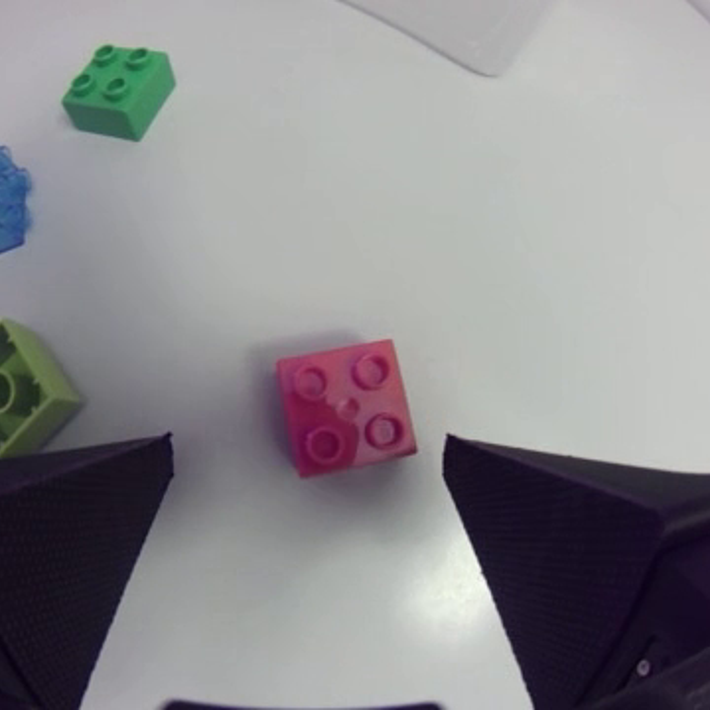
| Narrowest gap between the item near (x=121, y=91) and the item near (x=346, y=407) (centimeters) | 9.7 cm |
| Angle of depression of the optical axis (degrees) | 77° |
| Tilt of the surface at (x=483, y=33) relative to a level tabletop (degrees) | 1° |
